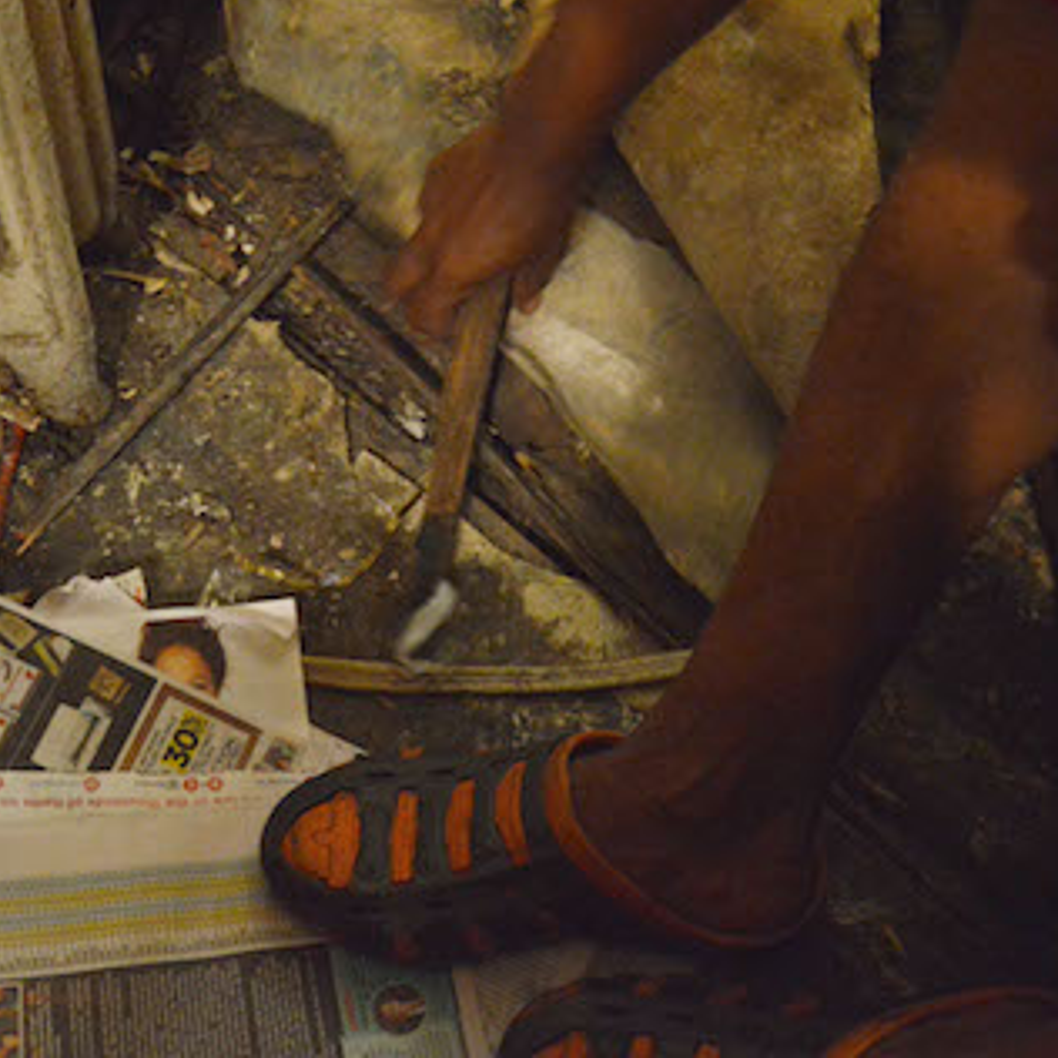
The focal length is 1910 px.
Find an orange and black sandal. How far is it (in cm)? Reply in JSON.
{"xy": [463, 862], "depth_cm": 88.0}
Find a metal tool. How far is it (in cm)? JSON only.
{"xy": [453, 467], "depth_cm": 109.4}
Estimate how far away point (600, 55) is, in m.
0.979
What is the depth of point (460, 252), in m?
1.095
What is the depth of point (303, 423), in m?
1.128
